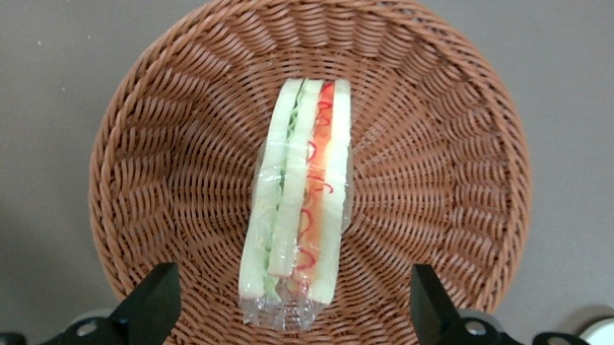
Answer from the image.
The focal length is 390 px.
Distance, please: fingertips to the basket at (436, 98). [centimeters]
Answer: 17.7
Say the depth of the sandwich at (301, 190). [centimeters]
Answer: 21.7
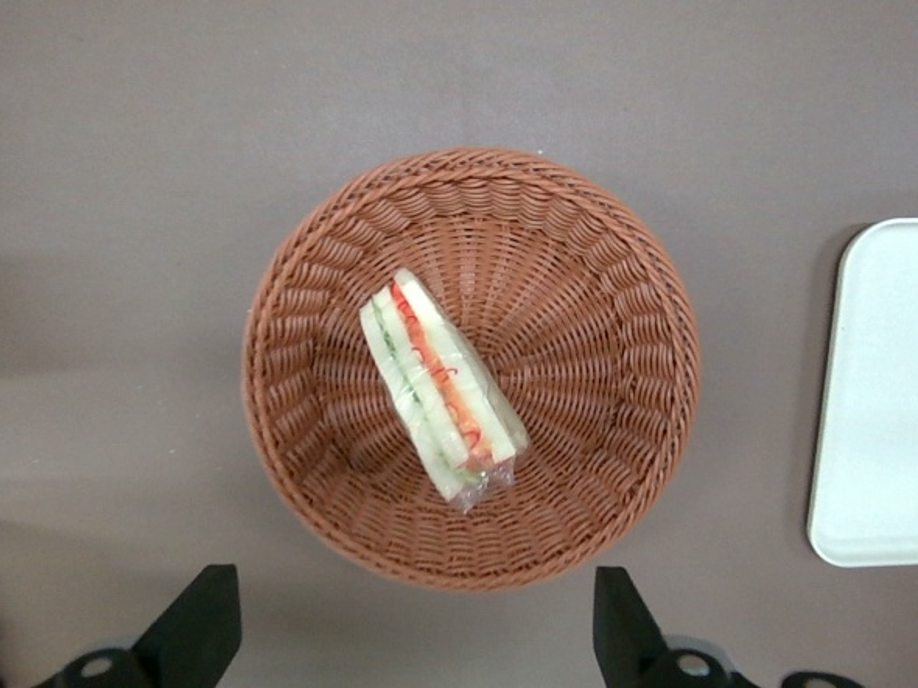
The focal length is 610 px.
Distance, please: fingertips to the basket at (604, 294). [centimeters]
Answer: 29.5
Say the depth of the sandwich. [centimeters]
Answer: 34.4
